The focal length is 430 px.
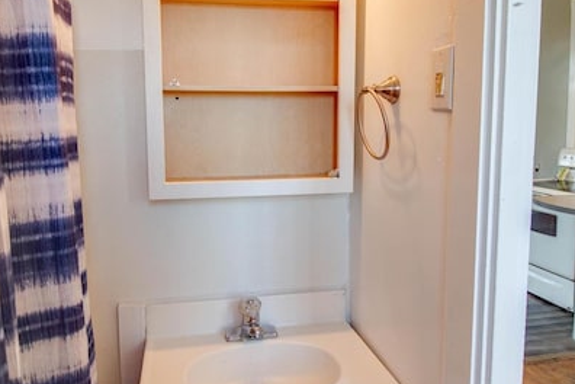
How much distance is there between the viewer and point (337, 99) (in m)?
1.35

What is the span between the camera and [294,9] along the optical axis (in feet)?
4.53

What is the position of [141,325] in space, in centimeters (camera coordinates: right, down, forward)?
(-46, 41, 133)

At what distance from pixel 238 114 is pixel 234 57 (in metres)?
0.18

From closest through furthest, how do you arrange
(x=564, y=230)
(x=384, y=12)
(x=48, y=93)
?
1. (x=48, y=93)
2. (x=384, y=12)
3. (x=564, y=230)

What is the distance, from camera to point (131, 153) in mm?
1268

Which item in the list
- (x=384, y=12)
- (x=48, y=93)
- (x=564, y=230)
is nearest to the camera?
(x=48, y=93)

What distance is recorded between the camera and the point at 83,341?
0.88 metres

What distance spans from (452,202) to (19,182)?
807 mm

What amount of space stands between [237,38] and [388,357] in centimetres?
103

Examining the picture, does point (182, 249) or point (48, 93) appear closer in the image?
point (48, 93)

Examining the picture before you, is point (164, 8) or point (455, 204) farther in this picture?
point (164, 8)

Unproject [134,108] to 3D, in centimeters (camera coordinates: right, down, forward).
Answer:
(-46, -25, 125)

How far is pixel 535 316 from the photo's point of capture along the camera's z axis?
10.2 ft

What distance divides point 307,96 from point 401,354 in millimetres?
803

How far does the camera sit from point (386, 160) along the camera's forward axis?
1187mm

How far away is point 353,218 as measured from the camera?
144 cm

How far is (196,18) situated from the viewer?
130cm

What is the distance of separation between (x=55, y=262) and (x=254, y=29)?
3.04ft

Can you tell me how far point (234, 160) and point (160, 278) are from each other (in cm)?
44

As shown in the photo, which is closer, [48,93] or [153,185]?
[48,93]

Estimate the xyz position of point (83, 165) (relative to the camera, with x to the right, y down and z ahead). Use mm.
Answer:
(-609, -80, 1241)

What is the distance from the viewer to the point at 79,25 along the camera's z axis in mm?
1190
